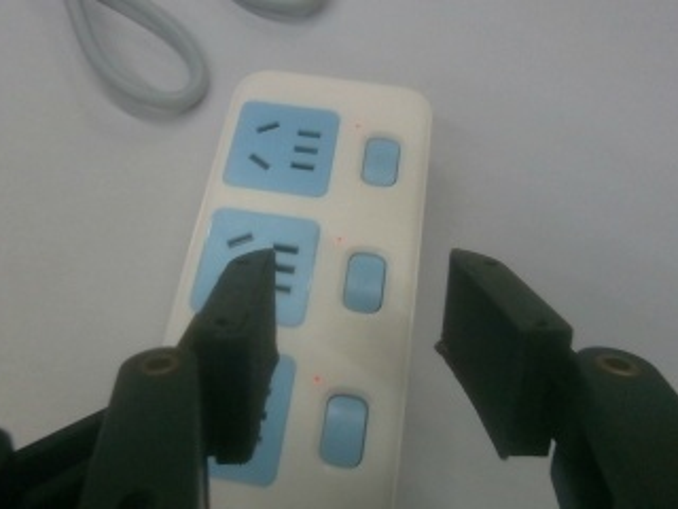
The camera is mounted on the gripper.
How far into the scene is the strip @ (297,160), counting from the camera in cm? 15.1 cm
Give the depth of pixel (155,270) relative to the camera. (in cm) 16.7 cm
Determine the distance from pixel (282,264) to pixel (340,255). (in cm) 1.7 cm
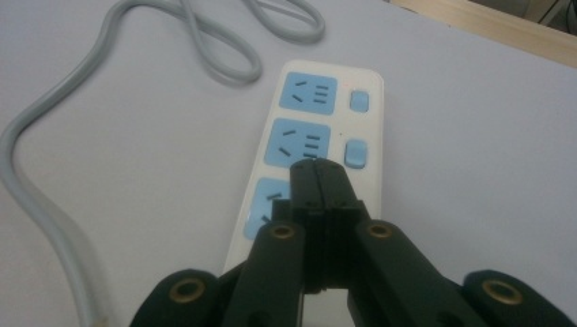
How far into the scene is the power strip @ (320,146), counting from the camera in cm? 17.0 cm
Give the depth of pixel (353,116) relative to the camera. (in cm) 18.3 cm
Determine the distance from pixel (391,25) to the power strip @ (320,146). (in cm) 18.3 cm
